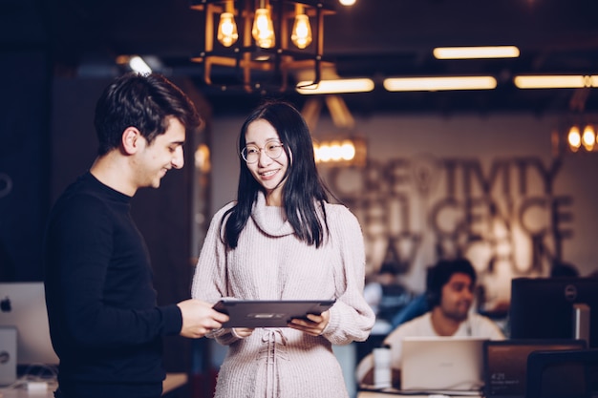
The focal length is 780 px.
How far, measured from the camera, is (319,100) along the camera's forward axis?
31.6 ft

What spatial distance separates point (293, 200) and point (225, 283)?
1.18 feet

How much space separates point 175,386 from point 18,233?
2196mm

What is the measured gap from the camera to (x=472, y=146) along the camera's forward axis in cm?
1025

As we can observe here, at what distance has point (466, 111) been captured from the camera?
10.3m

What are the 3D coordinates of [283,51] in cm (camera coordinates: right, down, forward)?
(-8, -72, 380)

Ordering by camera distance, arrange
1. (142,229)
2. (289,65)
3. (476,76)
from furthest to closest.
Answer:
(476,76) → (142,229) → (289,65)

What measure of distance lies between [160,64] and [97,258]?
6865 millimetres

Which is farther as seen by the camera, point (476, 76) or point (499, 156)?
point (499, 156)

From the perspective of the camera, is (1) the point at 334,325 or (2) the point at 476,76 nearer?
(1) the point at 334,325

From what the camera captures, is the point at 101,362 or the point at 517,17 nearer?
the point at 101,362

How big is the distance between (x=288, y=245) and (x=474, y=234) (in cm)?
802

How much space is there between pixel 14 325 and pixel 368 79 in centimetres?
453

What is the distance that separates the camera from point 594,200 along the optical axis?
33.2 ft

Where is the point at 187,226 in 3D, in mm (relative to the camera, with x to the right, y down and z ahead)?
(-779, 194, 5441)

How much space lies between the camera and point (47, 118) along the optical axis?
5.66m

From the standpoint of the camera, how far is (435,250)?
10.2m

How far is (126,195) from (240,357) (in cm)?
68

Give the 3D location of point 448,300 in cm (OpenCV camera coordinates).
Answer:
(98, 66, 508)

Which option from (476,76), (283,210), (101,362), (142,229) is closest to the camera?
(101,362)

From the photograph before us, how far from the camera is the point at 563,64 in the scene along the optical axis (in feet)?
27.9

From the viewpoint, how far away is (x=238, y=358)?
245 cm

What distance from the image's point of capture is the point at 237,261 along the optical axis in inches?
98.1
